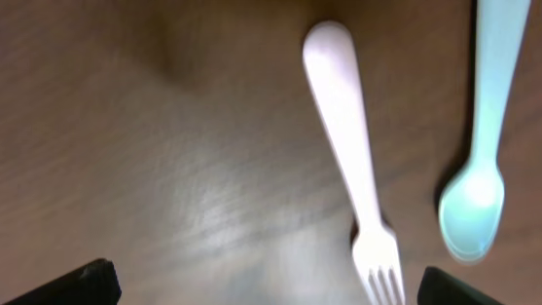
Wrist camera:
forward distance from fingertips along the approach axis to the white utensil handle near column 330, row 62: 7.7 cm
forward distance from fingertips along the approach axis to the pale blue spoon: 7.2 cm
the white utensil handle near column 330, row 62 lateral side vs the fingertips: Right
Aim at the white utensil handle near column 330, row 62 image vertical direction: Up
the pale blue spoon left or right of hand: Right
